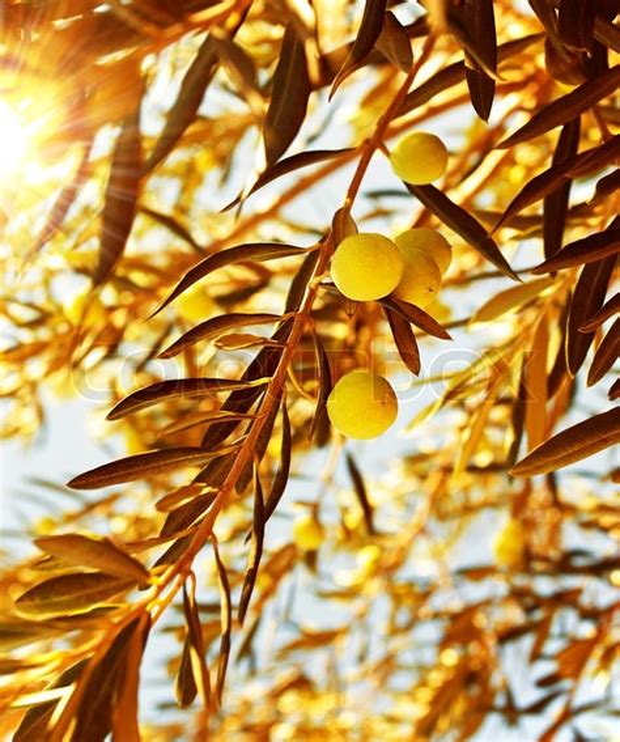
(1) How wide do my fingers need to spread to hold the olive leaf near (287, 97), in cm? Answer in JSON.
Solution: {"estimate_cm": 1}
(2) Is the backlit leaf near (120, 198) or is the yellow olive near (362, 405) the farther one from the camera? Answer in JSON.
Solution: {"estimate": "backlit leaf"}
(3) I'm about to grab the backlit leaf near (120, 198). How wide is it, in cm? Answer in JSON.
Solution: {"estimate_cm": 1}
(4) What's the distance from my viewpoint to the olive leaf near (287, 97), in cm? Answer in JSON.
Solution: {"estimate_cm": 40}
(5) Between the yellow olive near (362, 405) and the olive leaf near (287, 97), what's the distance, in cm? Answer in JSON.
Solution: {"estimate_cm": 10}
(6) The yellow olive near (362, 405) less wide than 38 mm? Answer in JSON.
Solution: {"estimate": true}
